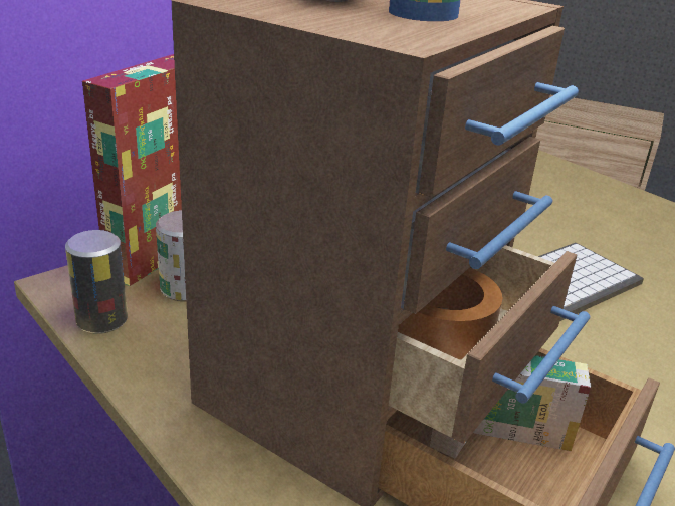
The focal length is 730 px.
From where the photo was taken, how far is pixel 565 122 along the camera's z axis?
2.162 m

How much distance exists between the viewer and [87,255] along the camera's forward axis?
875 mm

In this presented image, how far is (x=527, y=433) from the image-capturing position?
0.786 meters

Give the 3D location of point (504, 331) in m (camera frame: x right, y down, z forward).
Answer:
(0.143, 0.068, 0.626)

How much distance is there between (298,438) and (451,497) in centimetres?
16.4

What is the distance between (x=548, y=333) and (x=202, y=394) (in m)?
0.385

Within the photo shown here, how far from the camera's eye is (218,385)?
790 mm

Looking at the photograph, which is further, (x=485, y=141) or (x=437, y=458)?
(x=437, y=458)

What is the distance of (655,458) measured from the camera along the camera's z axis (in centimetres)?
80.9

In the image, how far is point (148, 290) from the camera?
1.031m

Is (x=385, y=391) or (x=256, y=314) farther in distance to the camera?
(x=256, y=314)

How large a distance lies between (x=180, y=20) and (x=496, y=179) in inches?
12.25

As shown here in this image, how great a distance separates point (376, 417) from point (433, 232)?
0.188 metres

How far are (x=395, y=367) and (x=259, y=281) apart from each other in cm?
15.0

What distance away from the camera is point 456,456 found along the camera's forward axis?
2.522ft

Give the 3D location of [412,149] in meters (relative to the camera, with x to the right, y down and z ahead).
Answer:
(0.054, -0.075, 0.529)

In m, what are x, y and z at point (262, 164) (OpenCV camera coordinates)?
(-0.064, -0.076, 0.623)

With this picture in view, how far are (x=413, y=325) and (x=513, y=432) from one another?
176 millimetres

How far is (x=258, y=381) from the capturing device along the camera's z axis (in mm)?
744

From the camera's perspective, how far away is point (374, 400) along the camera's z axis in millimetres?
654
